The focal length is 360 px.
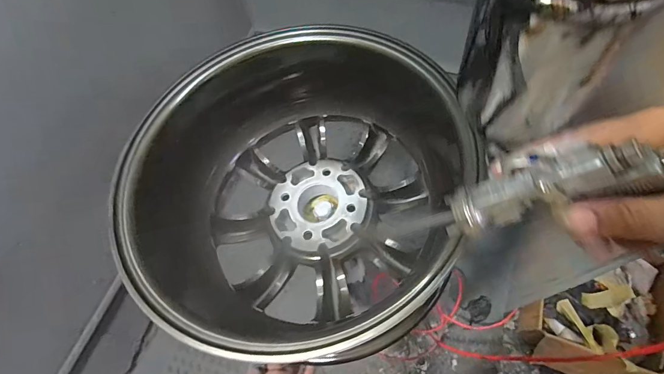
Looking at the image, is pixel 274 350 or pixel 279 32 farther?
pixel 279 32

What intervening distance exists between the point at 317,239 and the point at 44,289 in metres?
1.016

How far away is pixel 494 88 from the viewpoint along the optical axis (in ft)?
0.598

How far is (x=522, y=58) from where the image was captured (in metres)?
0.158

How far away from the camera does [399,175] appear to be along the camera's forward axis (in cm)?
68.2

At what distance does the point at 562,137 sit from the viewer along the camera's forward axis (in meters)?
0.197

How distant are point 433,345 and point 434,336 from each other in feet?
0.097

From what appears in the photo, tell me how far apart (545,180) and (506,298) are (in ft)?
4.011

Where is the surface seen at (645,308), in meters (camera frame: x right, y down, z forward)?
(0.952, 0.366, 1.038)

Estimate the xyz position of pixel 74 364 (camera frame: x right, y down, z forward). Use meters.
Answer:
(-0.768, 0.530, 1.176)

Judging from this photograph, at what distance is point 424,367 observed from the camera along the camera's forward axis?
122.7 centimetres

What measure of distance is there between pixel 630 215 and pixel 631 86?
65.2 centimetres

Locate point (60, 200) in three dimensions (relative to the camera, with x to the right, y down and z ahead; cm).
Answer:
(-79.1, 3.7, 113.2)

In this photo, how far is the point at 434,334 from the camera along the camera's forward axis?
4.168 ft

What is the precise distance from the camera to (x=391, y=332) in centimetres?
48.4

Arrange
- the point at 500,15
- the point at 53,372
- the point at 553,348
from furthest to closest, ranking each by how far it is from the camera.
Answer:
the point at 53,372, the point at 553,348, the point at 500,15

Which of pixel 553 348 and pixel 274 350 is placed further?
pixel 553 348

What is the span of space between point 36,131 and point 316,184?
3.109 feet

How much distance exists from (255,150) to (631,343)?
3.641 ft

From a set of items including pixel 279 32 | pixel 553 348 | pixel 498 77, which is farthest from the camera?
pixel 553 348

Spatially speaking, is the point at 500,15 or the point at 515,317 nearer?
the point at 500,15

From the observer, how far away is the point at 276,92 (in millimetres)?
584

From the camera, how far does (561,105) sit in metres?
0.179
